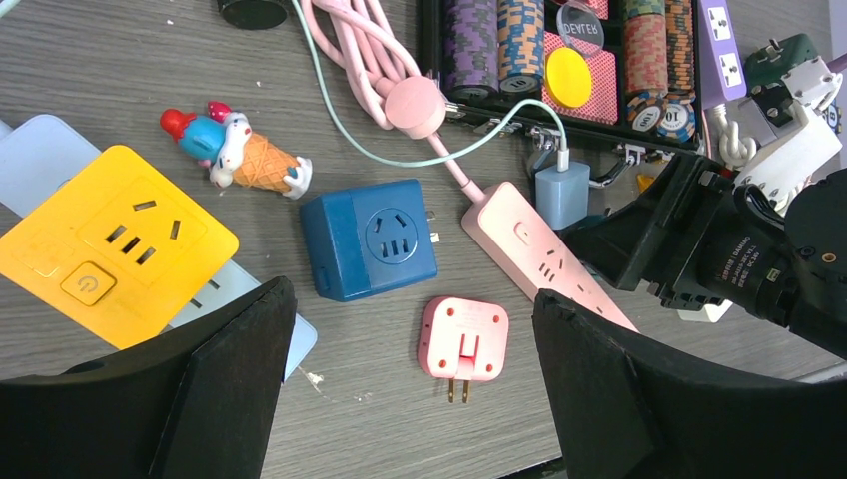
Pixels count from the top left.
Q1. If a cloth is pulled across the picture starting from the right edge, which gets covered first: the blue cube socket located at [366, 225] or the ice-cream-cone toy?
A1. The blue cube socket

Q2. Before grasping, the arm should get the ice-cream-cone toy into the image centre. Should the camera yaw right or left?
A2. Left

